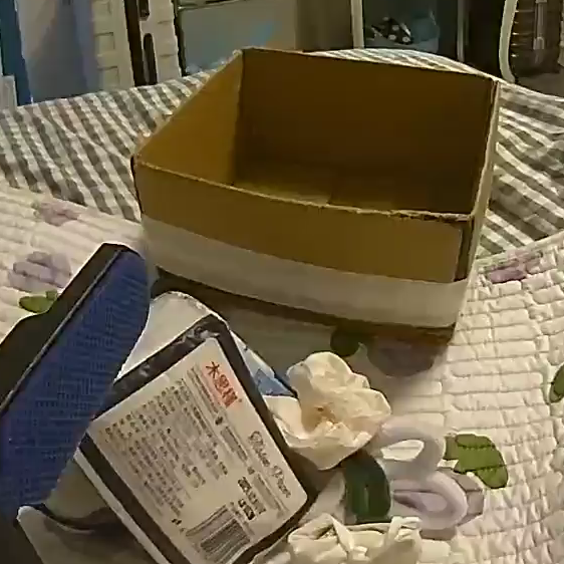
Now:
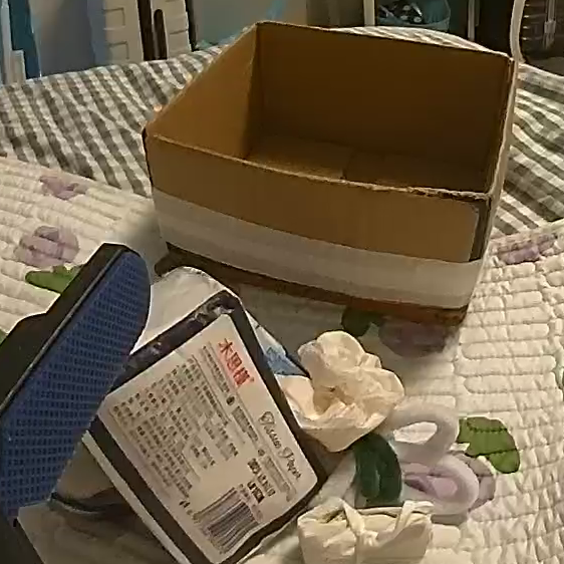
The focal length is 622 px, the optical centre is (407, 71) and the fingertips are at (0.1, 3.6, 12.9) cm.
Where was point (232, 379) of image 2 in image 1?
[220, 400]
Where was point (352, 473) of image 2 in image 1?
[341, 490]
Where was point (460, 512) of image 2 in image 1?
[449, 527]
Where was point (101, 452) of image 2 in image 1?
[94, 470]
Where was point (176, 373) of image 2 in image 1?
[165, 395]
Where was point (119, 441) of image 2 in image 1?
[111, 460]
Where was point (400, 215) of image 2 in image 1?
[385, 237]
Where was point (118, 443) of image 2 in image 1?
[111, 462]
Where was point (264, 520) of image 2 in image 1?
[255, 537]
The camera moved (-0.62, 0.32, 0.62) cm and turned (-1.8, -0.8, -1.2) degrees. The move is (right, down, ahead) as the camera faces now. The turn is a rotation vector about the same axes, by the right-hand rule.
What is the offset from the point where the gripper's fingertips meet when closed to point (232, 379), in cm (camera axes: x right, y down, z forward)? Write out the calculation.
In image 1: (220, 400)
Lens distortion: too large to triangulate
Depth ≈ 21.5 cm
Right of the camera ≈ -6.9 cm
Down from the camera ≈ 12.1 cm
From the fingertips = (right, down, depth) - fingertips = (-6.9, 12.1, 21.5) - (0.1, 3.6, 12.9) = (-7.0, 8.5, 8.6) cm
Would the fingertips close on that exact spot? no
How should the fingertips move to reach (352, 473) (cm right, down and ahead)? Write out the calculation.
In image 1: (341, 490)
Lens distortion: too large to triangulate
Depth ≈ 24.3 cm
Right of the camera ≈ -2.5 cm
Down from the camera ≈ 18.6 cm
From the fingertips = (right, down, depth) - fingertips = (-2.5, 18.6, 24.3) - (0.1, 3.6, 12.9) = (-2.6, 15.0, 11.4) cm
Would the fingertips close on that exact spot? no
